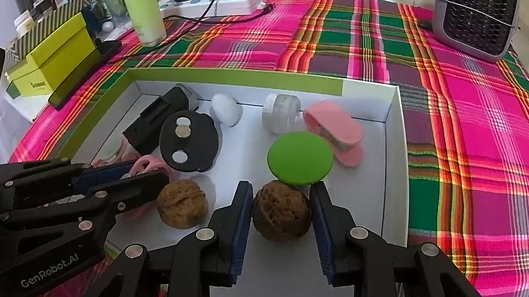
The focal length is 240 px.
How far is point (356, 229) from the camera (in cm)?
7.8
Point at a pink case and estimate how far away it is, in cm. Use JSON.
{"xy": [326, 119], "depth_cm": 14.4}
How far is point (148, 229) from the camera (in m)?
0.128
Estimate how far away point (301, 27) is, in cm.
28.8
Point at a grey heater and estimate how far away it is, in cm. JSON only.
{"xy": [459, 25], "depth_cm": 20.5}
